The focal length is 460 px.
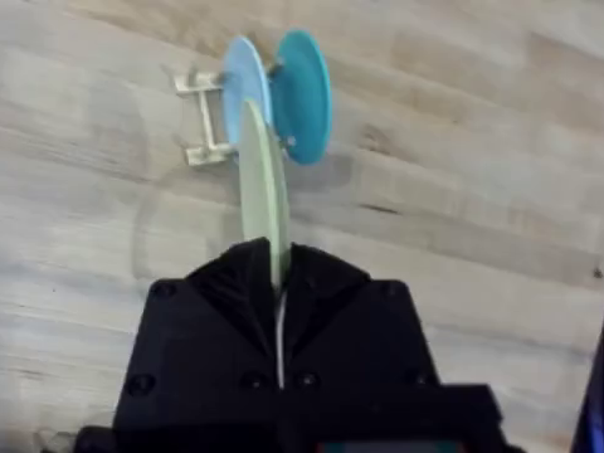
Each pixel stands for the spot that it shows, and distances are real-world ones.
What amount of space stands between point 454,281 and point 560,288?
0.493 feet

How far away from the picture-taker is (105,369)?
1.453 ft

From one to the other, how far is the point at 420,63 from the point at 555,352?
15.58 inches

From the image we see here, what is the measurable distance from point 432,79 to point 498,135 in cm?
10.5

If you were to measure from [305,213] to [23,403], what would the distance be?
330 millimetres

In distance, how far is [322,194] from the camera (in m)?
0.49

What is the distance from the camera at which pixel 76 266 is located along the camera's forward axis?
42.6 cm

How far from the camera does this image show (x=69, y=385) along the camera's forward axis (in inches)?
17.13

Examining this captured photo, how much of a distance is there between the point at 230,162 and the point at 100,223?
138 millimetres

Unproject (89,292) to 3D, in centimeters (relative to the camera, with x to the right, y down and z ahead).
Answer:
(-20.4, 6.4, 43.2)

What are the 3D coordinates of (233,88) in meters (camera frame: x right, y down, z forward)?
(-0.062, -0.125, 0.411)

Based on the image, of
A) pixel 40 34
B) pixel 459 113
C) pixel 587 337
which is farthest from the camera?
pixel 587 337

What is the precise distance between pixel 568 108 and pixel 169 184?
0.47m

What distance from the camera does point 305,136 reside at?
0.40 meters

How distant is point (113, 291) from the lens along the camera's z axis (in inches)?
17.25

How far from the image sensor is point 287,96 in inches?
16.66

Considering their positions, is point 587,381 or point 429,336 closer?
point 429,336

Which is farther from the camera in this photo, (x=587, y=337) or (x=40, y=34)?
(x=587, y=337)

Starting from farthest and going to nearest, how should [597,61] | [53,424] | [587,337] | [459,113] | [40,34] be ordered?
1. [587,337]
2. [597,61]
3. [459,113]
4. [53,424]
5. [40,34]

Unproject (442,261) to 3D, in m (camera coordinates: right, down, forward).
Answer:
(0.160, 0.040, 0.539)

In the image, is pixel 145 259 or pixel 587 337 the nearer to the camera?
pixel 145 259

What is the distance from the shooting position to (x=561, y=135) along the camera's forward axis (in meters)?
0.57

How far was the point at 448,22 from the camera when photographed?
1.676ft
